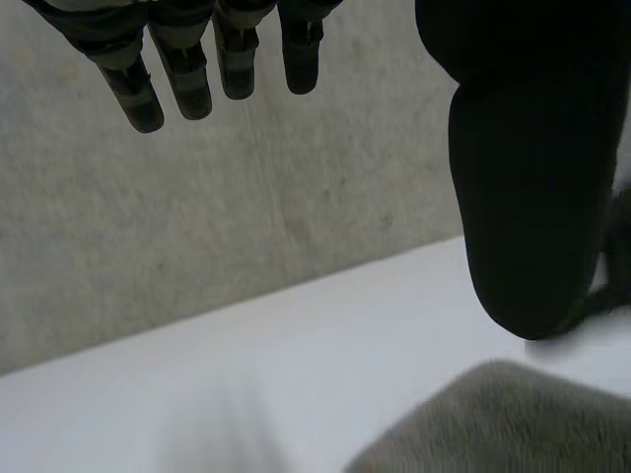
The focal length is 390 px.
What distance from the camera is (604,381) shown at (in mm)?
341

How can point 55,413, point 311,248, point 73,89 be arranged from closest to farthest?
1. point 55,413
2. point 73,89
3. point 311,248

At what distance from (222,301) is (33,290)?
280 millimetres

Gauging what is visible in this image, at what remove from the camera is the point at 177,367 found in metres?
0.50

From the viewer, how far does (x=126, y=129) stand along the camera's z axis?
0.58 metres

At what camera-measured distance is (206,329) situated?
59.9 cm

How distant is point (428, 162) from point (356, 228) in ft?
0.66

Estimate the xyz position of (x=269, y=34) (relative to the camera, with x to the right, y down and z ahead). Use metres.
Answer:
(-0.076, -0.334, 0.627)

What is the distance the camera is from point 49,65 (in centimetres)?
53.3

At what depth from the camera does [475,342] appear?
43.6 centimetres

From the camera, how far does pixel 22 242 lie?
557mm

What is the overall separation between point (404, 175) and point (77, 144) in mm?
559

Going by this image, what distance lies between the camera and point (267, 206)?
676 mm

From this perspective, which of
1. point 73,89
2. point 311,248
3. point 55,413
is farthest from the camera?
point 311,248

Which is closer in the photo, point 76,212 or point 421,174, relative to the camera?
point 76,212

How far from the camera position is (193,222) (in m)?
0.64

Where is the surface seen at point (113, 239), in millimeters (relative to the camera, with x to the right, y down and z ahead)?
(-315, 0, 599)

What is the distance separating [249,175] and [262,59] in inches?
7.49

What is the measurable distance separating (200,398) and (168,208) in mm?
318

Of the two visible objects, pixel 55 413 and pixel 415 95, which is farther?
pixel 415 95

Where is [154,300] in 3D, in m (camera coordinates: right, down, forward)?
(-0.267, 0.099, 0.635)

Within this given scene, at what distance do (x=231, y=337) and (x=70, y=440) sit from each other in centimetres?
22.0
